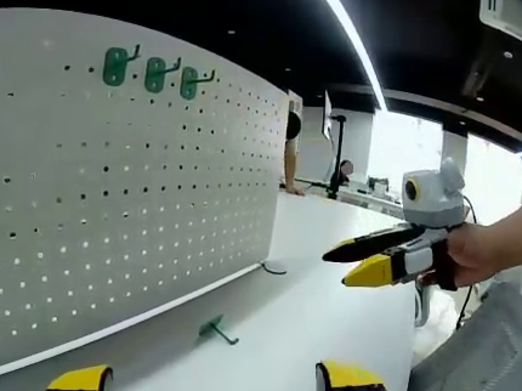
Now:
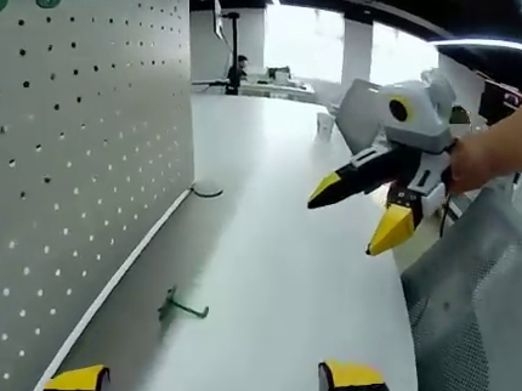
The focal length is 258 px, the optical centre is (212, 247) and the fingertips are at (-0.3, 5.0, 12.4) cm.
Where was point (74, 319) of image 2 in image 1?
[125, 315]
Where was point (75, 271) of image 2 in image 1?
[139, 283]
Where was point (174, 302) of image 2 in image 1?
[215, 327]
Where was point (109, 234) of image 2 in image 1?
[175, 271]
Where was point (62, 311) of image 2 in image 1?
[118, 304]
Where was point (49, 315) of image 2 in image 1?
[109, 300]
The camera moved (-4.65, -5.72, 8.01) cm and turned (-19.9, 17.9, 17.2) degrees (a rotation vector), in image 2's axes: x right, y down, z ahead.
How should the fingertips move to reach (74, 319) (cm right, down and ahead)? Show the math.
In image 1: (125, 315)
Lens distortion: too large to triangulate
Depth by eye ≈ 22.6 cm
Right of the camera ≈ -13.9 cm
Down from the camera ≈ 7.3 cm
From the fingertips = (right, down, depth) - fingertips = (-13.9, 7.3, 22.6) - (-0.3, 5.0, 12.4) = (-13.6, 2.3, 10.2) cm
Between the fingers? no
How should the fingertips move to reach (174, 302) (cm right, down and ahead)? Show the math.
In image 1: (215, 327)
Lens distortion: small
Without the rotation = (215, 327) rotated by (19.9, -17.9, -17.2) degrees = (145, 245)
Parallax in y = 245 - 302 = -57 px
Pixels from centre = 245 - 247 = -2 px
Depth = (focal length × move down - pixels from centre × move ahead) / parallax = (258 × (-5.72) - (-2) × 8.01) / (-57) = (-1475.76 - (-16.02)) / (-57) = -1459.74 / (-57) = 25.6 cm
Right of the camera ≈ -3.9 cm
Down from the camera ≈ 5.6 cm
From the fingertips = (right, down, depth) - fingertips = (-3.9, 5.6, 25.6) - (-0.3, 5.0, 12.4) = (-3.6, 0.6, 13.2) cm
Between the fingers? no
